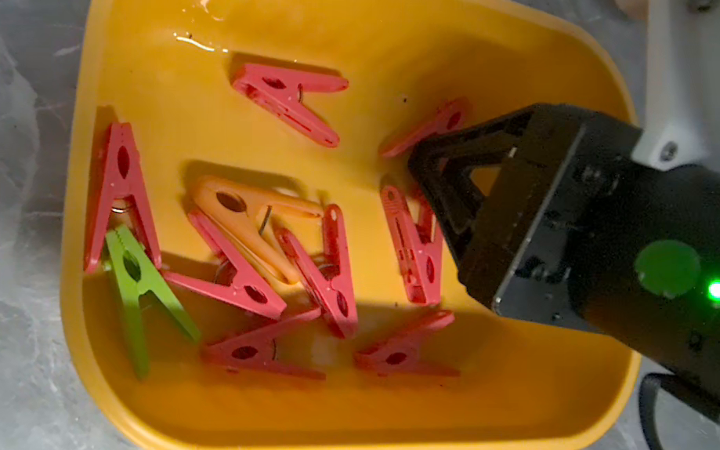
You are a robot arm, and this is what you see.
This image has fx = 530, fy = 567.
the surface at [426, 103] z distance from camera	11 inches
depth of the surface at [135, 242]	8 inches
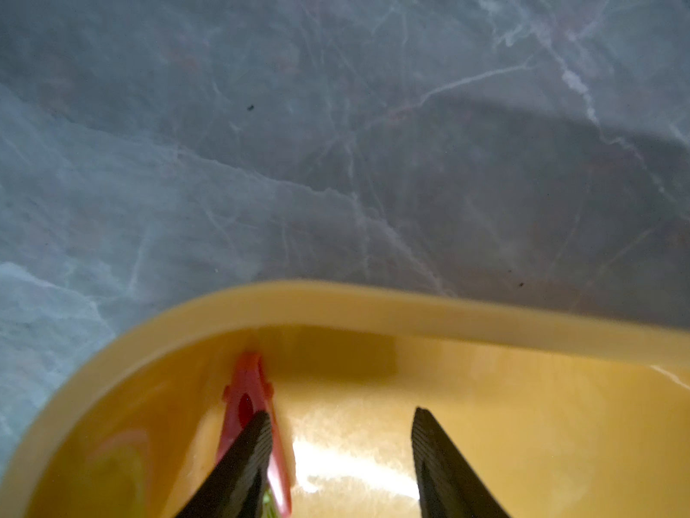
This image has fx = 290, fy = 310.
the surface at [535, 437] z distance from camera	4 inches
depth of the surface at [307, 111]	4 inches
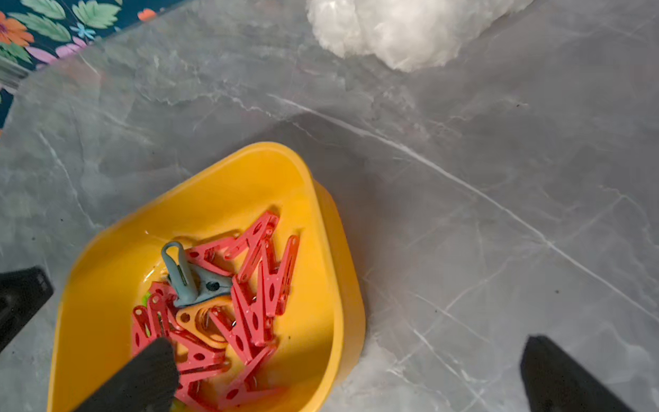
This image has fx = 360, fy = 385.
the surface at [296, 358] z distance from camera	11 inches
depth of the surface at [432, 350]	9 inches
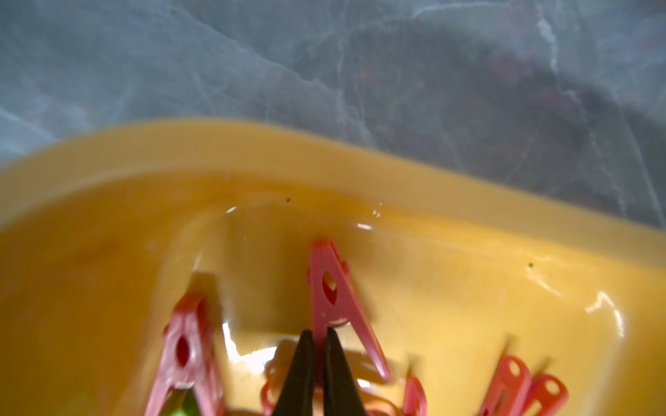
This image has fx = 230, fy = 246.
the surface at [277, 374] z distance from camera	4 inches
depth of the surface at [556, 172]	4 inches
